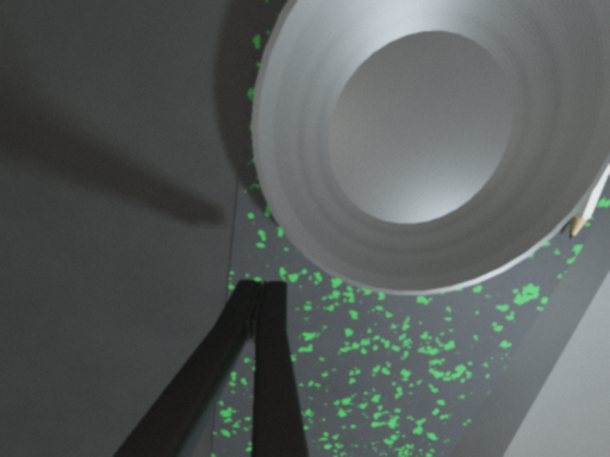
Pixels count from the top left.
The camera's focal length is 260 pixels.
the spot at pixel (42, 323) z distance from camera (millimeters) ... 192
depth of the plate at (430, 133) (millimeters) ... 140
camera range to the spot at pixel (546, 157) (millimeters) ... 136
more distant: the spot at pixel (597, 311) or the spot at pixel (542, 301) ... spot at pixel (597, 311)
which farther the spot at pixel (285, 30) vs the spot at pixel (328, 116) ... spot at pixel (328, 116)
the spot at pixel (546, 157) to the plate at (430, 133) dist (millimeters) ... 60
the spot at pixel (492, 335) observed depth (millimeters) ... 195
